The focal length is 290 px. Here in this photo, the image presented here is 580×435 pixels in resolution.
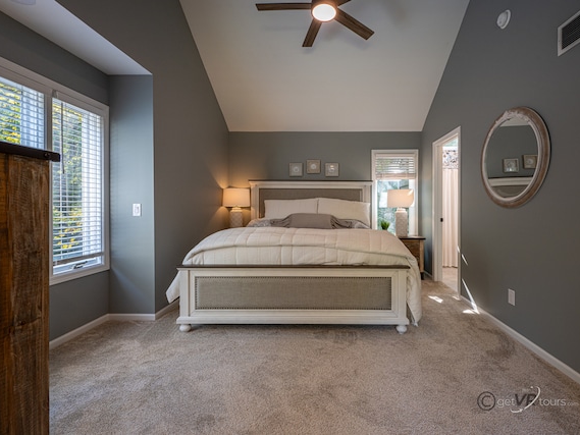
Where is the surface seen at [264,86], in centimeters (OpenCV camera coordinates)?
(-36, -191, 424)

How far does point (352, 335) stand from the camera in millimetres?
2461

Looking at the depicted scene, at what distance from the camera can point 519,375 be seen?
186 centimetres

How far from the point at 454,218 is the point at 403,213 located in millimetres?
1520

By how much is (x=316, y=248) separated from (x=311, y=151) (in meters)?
2.77

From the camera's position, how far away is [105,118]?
2843 millimetres

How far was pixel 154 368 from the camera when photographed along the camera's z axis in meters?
2.04

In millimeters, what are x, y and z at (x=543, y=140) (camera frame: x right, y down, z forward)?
(1834, -559, 2054)

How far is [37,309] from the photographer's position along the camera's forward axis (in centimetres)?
68

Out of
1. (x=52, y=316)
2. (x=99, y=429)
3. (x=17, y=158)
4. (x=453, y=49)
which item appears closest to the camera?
(x=17, y=158)

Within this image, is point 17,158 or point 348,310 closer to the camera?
point 17,158

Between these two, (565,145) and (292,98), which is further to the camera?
(292,98)

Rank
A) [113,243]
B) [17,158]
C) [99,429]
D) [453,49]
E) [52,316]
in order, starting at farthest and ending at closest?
[453,49] > [113,243] > [52,316] > [99,429] > [17,158]

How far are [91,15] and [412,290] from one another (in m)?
3.25

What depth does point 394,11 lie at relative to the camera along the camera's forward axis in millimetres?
3306

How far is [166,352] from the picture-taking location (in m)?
2.25

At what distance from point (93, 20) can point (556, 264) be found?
3720 millimetres

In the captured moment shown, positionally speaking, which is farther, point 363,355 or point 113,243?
point 113,243

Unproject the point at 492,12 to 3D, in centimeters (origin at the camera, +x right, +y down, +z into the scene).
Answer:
(193, -195, 272)

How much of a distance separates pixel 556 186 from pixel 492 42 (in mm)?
1642

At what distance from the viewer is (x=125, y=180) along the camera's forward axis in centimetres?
289

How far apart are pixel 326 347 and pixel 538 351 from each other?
5.10ft

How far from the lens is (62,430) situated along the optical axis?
4.84ft
